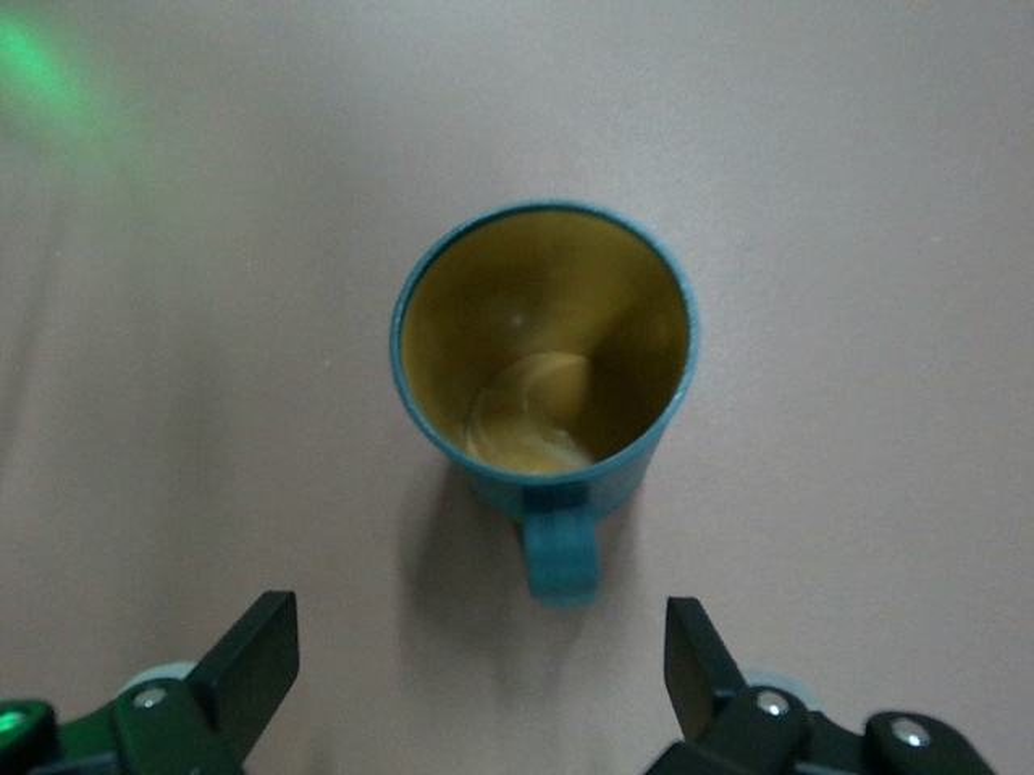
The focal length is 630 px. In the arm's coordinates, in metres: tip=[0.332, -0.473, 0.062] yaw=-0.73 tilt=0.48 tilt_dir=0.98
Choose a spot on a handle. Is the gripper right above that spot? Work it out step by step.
Handle: pixel (561, 561)
Where the gripper would land: (508, 635)
Gap right in the picture ≈ 0.021 m
Gap up in the picture ≈ 0.016 m
Picture right, in the arm's axes = (cos(yaw), sin(yaw)) = (cos(-0.73), sin(-0.73)) = (0.745, -0.667)
Picture up, in the arm's axes = (-sin(yaw), cos(yaw)) = (0.667, 0.745)
Move = gap right × picture right + gap up × picture up = 0.021 × (0.745, -0.667) + 0.016 × (0.667, 0.745) = (0.026, -0.002) m
Target = tip + move = (0.332, -0.473) + (0.026, -0.002) = (0.358, -0.475) m
Distance to move = √(0.026² + (-0.002)²) = 0.026 m
Lined up (within 0.02 m)? 0.026 ≥ 0.02, so no
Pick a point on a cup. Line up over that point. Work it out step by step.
Cup: pixel (546, 330)
Where the gripper would land: (508, 635)
Gap right in the picture ≈ 0.018 m
Gap up in the picture ≈ 0.110 m
Picture right, in the arm's axes = (cos(yaw), sin(yaw)) = (cos(-0.73), sin(-0.73)) = (0.745, -0.667)
Picture up, in the arm's axes = (-sin(yaw), cos(yaw)) = (0.667, 0.745)
Move = gap right × picture right + gap up × picture up = 0.018 × (0.745, -0.667) + 0.110 × (0.667, 0.745) = (0.087, 0.070) m
Target = tip + move = (0.332, -0.473) + (0.087, 0.070) = (0.419, -0.403) m
Distance to move = √(0.087² + 0.070²) = 0.112 m
Lined up before moving (within 0.02 m)? 0.112 ≥ 0.02, so no
